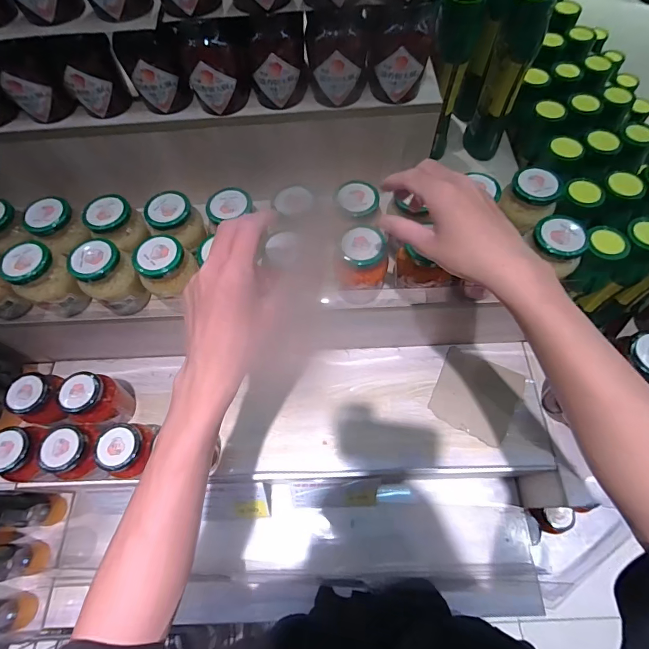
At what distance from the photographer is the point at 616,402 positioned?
27.8 cm

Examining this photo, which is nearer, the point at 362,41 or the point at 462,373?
the point at 362,41

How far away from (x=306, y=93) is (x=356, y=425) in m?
0.484

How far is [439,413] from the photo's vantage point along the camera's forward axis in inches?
23.93

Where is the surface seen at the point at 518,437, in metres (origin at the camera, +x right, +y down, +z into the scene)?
(0.293, 0.170, 0.585)

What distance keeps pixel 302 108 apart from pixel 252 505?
23.74 inches

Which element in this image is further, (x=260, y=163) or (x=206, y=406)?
(x=260, y=163)

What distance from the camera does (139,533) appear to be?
0.985ft

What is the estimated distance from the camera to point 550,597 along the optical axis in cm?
78.4

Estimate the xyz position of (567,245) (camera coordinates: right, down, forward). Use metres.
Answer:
(0.280, -0.091, 0.441)

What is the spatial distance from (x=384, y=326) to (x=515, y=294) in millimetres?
366

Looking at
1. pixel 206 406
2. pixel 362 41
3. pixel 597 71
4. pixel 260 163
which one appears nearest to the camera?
pixel 206 406

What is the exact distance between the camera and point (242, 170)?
1.840 ft

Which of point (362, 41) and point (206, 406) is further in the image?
point (362, 41)

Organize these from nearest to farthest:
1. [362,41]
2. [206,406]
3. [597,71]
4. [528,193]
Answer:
1. [206,406]
2. [362,41]
3. [528,193]
4. [597,71]

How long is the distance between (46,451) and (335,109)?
1.882 feet

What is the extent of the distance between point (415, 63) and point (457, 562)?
736 mm

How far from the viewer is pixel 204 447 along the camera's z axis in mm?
313

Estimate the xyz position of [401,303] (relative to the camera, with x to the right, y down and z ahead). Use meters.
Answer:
(0.105, -0.029, 0.525)

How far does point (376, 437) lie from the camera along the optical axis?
609mm

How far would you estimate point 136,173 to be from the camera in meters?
0.570

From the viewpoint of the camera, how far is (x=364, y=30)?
40.9cm

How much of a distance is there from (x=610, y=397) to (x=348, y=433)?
39.4 centimetres
